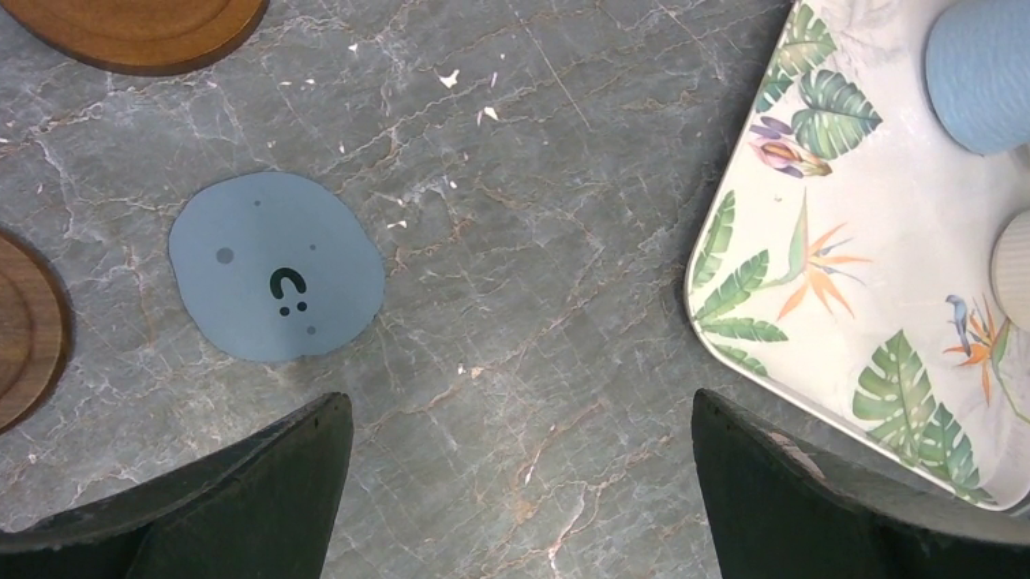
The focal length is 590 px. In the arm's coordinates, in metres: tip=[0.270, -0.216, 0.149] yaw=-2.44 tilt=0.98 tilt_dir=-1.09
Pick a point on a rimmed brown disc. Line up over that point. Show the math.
Rimmed brown disc: at (4, 333)
Spot straight below the gripper: (428, 387)
Offset right in the image ≈ -0.163 m
Offset up in the image ≈ 0.022 m
Image right, in the arm's axes = (cos(yaw), sin(yaw)) = (cos(-2.44), sin(-2.44)) = (-0.764, -0.645)
Image up, in the arm's axes = (-sin(yaw), cos(yaw)) = (0.645, -0.764)
Move = offset right · image right + offset up · image up = -0.163 · (-0.764, -0.645) + 0.022 · (0.645, -0.764) = (0.139, 0.088) m
Goal = tip + move = (0.270, -0.216) + (0.139, 0.088) = (0.409, -0.128) m
Distance to move = √(0.139² + 0.088²) = 0.165 m
Lined up already (within 0.02 m)? 0.165 ≥ 0.02, so no
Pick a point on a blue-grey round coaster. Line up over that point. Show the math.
Blue-grey round coaster: at (277, 265)
Spot straight below the gripper: (428, 387)
Offset right in the image ≈ -0.067 m
Offset up in the image ≈ 0.054 m
Image right, in the arm's axes = (cos(yaw), sin(yaw)) = (cos(-2.44), sin(-2.44)) = (-0.764, -0.645)
Image up, in the arm's axes = (-sin(yaw), cos(yaw)) = (0.645, -0.764)
Move = offset right · image right + offset up · image up = -0.067 · (-0.764, -0.645) + 0.054 · (0.645, -0.764) = (0.086, 0.002) m
Goal = tip + move = (0.270, -0.216) + (0.086, 0.002) = (0.356, -0.214) m
Distance to move = √(0.086² + 0.002²) = 0.086 m
Lined up already (within 0.02 m)? 0.086 ≥ 0.02, so no
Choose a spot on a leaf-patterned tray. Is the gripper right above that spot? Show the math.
Leaf-patterned tray: at (841, 301)
Spot straight below the gripper: (428, 387)
Offset right in the image ≈ 0.250 m
Offset up in the image ≈ 0.048 m
Image right, in the arm's axes = (cos(yaw), sin(yaw)) = (cos(-2.44), sin(-2.44)) = (-0.764, -0.645)
Image up, in the arm's axes = (-sin(yaw), cos(yaw)) = (0.645, -0.764)
Move = offset right · image right + offset up · image up = 0.250 · (-0.764, -0.645) + 0.048 · (0.645, -0.764) = (-0.160, -0.198) m
Goal = tip + move = (0.270, -0.216) + (-0.160, -0.198) = (0.110, -0.414) m
Distance to move = √((-0.160)² + (-0.198)²) = 0.255 m
Lined up (within 0.02 m)? 0.255 ≥ 0.02, so no
